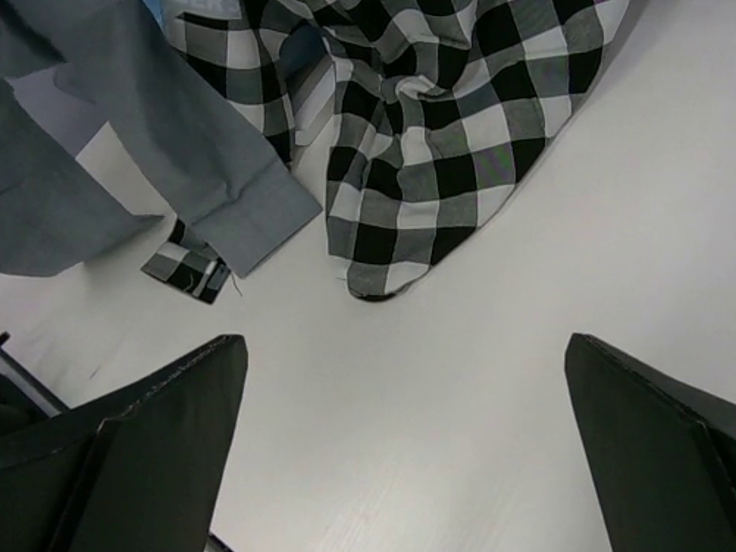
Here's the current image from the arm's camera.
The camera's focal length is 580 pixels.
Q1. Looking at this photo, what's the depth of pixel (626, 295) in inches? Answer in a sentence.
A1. In this image, the depth of pixel (626, 295) is roughly 18.1 inches.

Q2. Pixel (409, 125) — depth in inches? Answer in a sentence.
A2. Pixel (409, 125) has a depth from the camera of 22.0 inches.

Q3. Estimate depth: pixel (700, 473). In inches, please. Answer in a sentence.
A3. The range from the camera to pixel (700, 473) is 3.1 inches.

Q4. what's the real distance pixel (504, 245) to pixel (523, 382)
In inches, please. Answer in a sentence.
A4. Pixel (504, 245) and pixel (523, 382) sit about 5.1 inches from each other.

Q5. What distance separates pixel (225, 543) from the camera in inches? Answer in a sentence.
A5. By my estimate, pixel (225, 543) is 19.1 inches from the camera.

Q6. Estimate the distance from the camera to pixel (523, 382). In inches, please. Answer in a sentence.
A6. From the lens, pixel (523, 382) is about 18.0 inches away.

